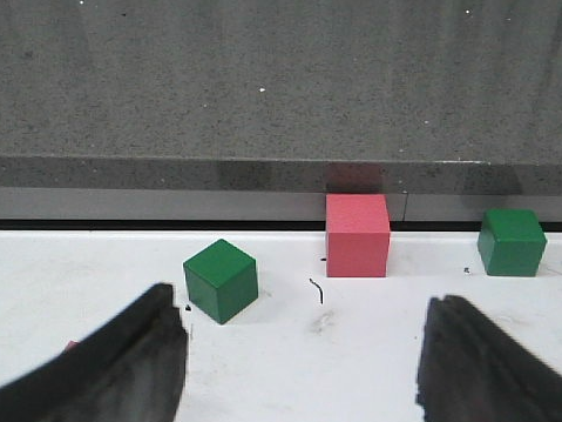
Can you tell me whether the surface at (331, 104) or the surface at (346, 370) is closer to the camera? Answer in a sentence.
Depth-wise, of the surface at (331, 104) and the surface at (346, 370), the nearer is the surface at (346, 370).
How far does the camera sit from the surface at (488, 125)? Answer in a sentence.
In camera coordinates, the surface at (488, 125) has a depth of 61.7 centimeters.
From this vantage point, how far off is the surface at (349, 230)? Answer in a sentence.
The distance from the camera to the surface at (349, 230) comes out to 53.7 centimeters.
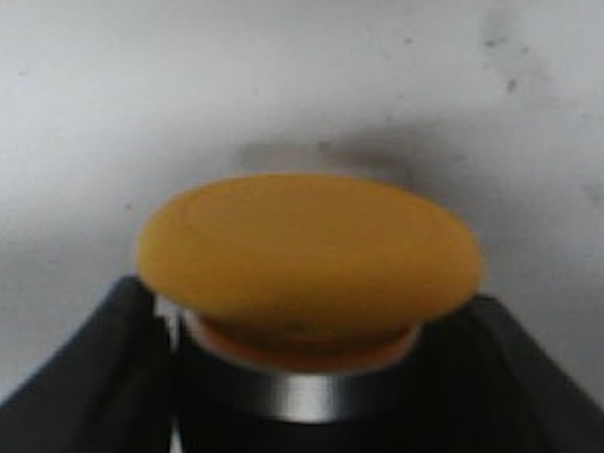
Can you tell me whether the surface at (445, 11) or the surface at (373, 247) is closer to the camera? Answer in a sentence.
Depth-wise, of the surface at (445, 11) and the surface at (373, 247), the nearer is the surface at (373, 247).
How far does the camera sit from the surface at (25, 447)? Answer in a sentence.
In camera coordinates, the surface at (25, 447) has a depth of 8.4 centimeters.
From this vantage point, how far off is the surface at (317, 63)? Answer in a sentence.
The distance from the camera to the surface at (317, 63) comes out to 13.5 centimeters.
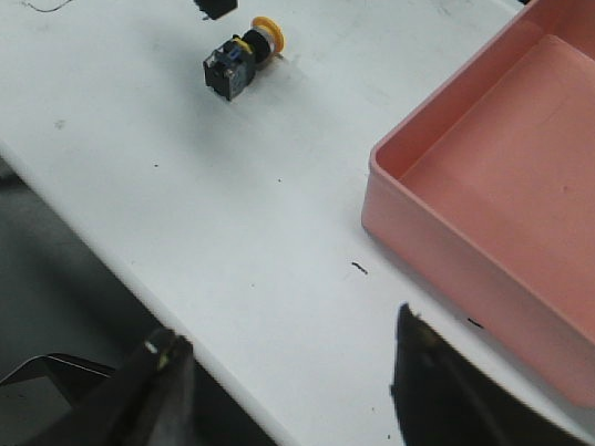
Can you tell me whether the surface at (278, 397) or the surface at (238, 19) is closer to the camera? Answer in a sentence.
Depth-wise, of the surface at (278, 397) and the surface at (238, 19), the nearer is the surface at (278, 397).
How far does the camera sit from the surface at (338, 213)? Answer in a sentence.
In camera coordinates, the surface at (338, 213) has a depth of 46.0 centimeters.
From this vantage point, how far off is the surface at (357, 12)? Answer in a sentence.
The distance from the camera to the surface at (357, 12) comes out to 55.5 centimeters.
